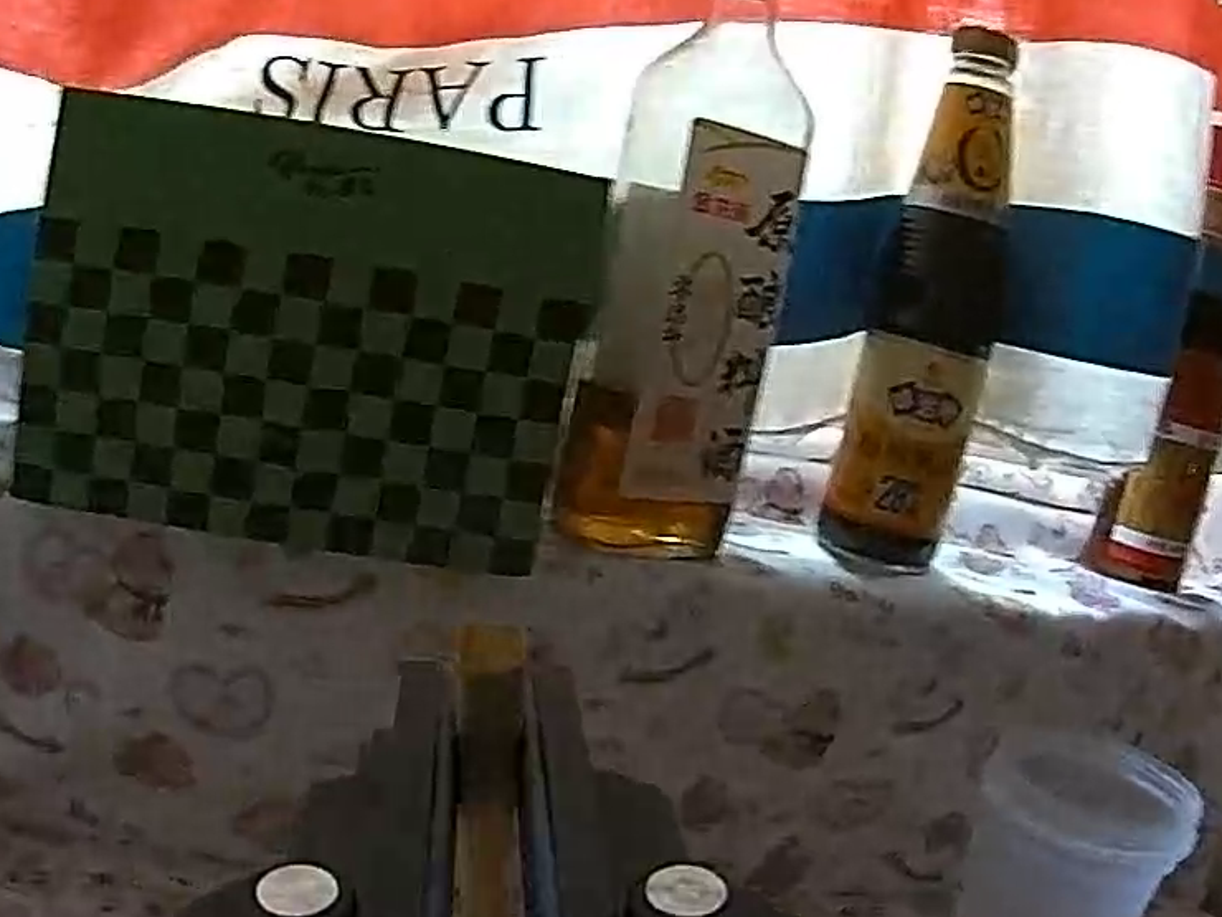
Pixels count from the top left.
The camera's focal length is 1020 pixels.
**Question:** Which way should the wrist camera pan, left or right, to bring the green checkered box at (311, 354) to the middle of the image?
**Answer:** left

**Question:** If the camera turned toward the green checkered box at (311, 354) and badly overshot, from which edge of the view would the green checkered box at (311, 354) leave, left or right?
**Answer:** right

